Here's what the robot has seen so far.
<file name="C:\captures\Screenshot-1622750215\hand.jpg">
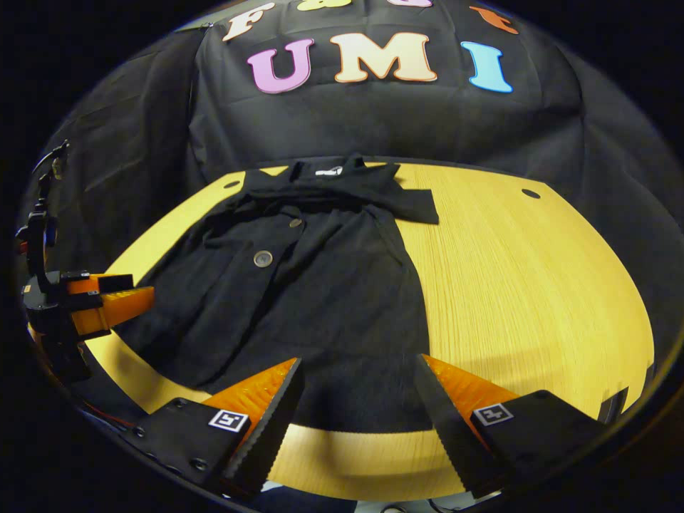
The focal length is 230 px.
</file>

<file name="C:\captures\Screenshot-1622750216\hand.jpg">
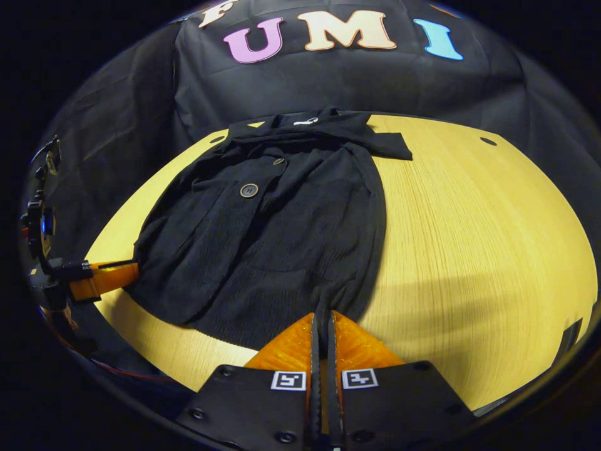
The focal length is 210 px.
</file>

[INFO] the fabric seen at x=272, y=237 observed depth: 19.7 cm
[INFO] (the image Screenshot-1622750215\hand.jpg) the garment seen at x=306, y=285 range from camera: 23.4 cm
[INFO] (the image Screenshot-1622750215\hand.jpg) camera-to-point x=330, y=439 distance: 11.2 cm
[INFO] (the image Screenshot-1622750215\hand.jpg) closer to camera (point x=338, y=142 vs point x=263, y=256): Point x=263, y=256
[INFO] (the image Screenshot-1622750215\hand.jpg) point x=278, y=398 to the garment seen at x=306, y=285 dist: 15.2 cm
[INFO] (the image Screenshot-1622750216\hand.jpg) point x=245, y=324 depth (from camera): 13.6 cm
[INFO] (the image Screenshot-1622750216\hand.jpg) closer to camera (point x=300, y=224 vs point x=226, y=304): Point x=226, y=304
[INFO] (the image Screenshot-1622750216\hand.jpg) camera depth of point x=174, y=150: 92.8 cm
